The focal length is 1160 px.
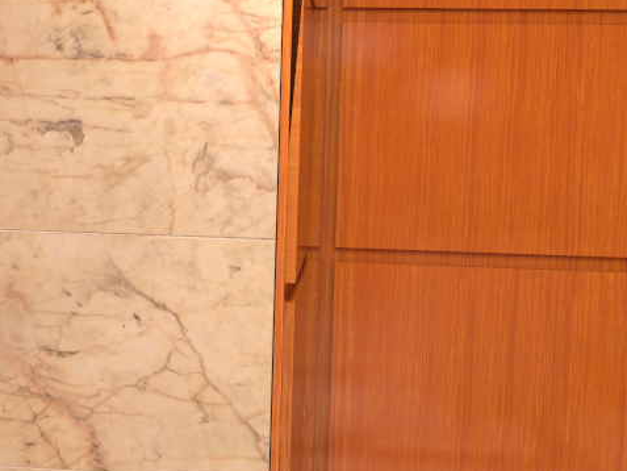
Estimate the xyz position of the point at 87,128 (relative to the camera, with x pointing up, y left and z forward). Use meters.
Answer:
(0.26, 0.55, 2.82)

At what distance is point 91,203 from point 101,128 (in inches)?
7.4

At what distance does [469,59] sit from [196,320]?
1529 millimetres

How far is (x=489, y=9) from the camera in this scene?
3.90 metres

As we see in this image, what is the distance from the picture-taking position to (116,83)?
111 inches

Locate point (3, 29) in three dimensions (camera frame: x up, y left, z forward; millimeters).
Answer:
(508, 764, 2807)

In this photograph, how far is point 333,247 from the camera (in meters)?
3.97

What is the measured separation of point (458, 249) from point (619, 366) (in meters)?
0.65

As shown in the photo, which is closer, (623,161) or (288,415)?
(288,415)

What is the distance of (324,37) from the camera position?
3897 mm

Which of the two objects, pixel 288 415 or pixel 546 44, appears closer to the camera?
pixel 288 415

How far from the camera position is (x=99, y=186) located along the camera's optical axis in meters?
2.83

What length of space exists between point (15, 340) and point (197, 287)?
483 millimetres

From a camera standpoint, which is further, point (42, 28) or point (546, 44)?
point (546, 44)

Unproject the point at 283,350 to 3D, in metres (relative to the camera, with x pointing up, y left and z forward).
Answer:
(-0.28, 0.08, 2.90)

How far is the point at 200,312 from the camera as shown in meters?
2.85

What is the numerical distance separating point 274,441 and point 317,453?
3.87ft

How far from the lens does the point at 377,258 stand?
3.97 m

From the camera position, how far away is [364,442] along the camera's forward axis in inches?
157

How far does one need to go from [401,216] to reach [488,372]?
1.95ft

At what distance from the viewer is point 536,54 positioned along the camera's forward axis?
153 inches
